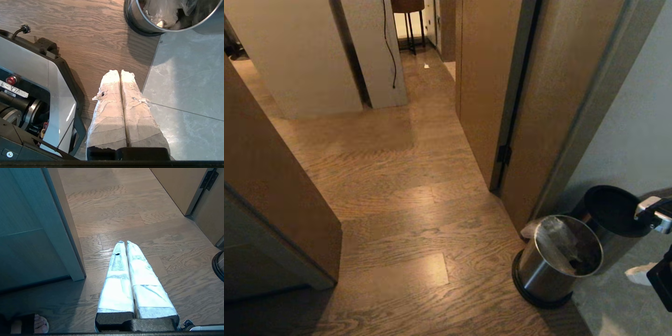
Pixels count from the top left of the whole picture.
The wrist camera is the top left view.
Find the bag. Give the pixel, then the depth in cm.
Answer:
(166,10), 47.9 cm

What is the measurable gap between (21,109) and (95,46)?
1.319 ft

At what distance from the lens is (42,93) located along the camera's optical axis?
49.8cm

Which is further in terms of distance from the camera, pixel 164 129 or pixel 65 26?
pixel 164 129

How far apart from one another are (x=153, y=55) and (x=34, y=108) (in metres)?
0.551

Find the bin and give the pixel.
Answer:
[143,22]

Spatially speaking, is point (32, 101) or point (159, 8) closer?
point (159, 8)

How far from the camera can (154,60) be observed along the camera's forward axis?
2.246 ft

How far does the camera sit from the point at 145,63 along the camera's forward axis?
69.2cm

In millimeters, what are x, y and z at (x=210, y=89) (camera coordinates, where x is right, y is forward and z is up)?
(461, 720, -26)

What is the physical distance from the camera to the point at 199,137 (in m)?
0.798

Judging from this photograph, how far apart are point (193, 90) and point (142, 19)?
1.614ft

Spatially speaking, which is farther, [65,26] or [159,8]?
[65,26]

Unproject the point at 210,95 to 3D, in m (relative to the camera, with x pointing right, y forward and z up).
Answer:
(0.467, 0.728, -0.053)

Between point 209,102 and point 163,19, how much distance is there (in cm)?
48.6

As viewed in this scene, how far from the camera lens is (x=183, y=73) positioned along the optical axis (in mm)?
699

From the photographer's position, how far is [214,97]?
2.401 feet

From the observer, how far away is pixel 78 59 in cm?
70.3

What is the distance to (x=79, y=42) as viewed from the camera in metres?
0.672
